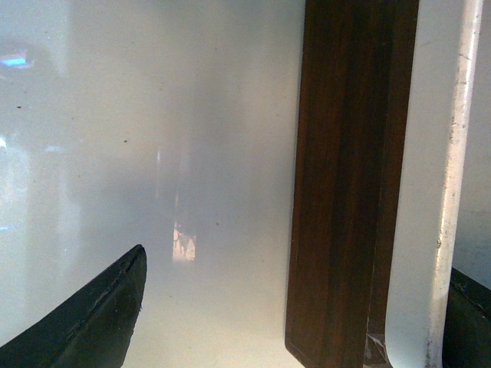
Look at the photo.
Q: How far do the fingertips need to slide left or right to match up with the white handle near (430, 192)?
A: Right by 4 centimetres
